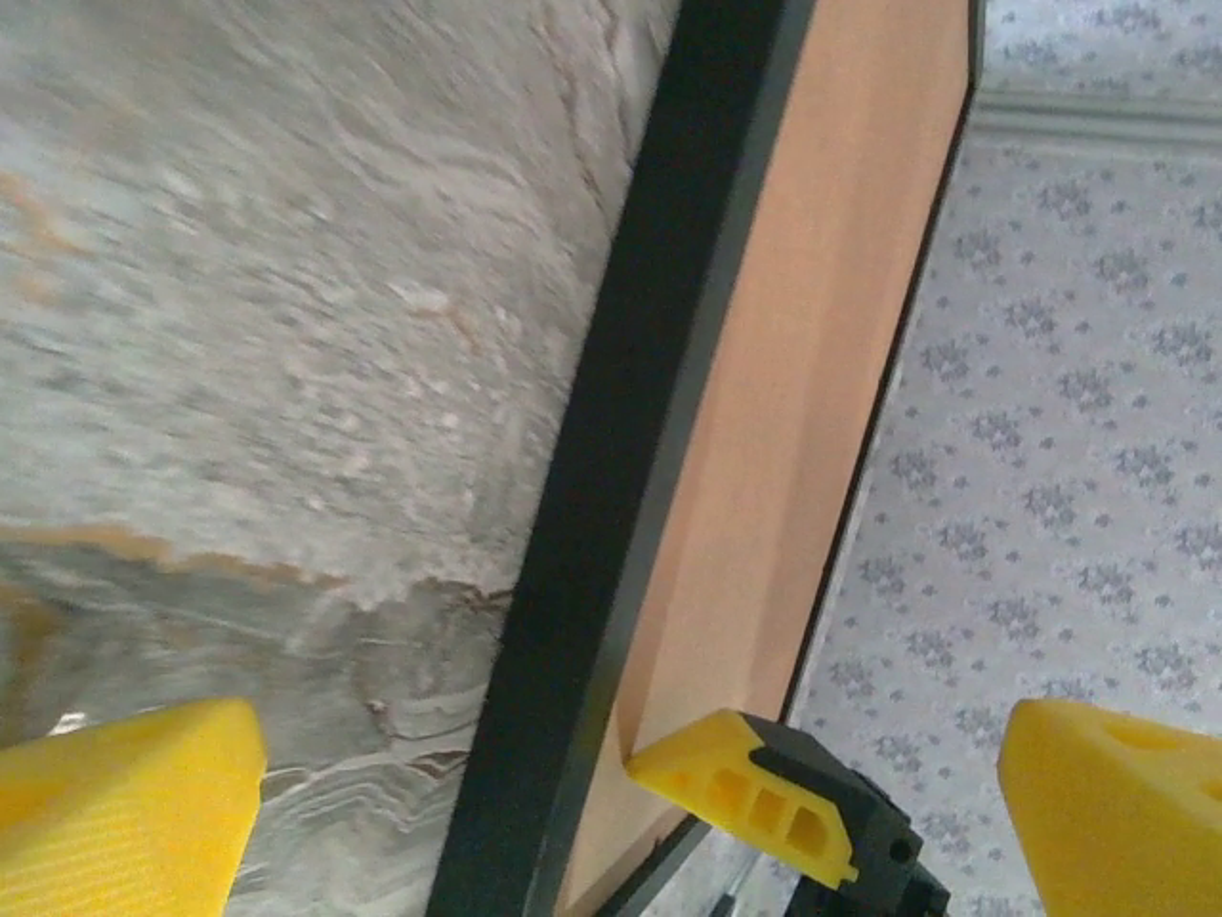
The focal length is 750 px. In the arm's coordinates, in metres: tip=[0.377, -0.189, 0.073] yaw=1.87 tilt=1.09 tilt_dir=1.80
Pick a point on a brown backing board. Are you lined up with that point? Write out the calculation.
Brown backing board: at (732, 533)
Going straight down, the gripper lands at: (299, 597)
Offset right in the picture: about 0.164 m
Offset up in the picture: about -0.083 m (measured in the arm's xy plane; from this camera angle, the point appears above the landing spot)
Picture right, in the arm's axes = (cos(yaw), sin(yaw)) = (cos(1.87), sin(1.87)) = (-0.295, 0.956)
Picture up, in the arm's axes = (-sin(yaw), cos(yaw)) = (-0.956, -0.295)
Move = offset right * picture right + offset up * picture up = 0.164 * (-0.295, 0.956) + (-0.083) * (-0.956, -0.295) = (0.031, 0.181) m
New position = tip + move = (0.377, -0.189) + (0.031, 0.181) = (0.408, -0.008) m
Distance to move = sqrt(0.031^2 + 0.181^2) = 0.184 m
Lined up (within 0.02 m)? 0.184 >= 0.02, so no
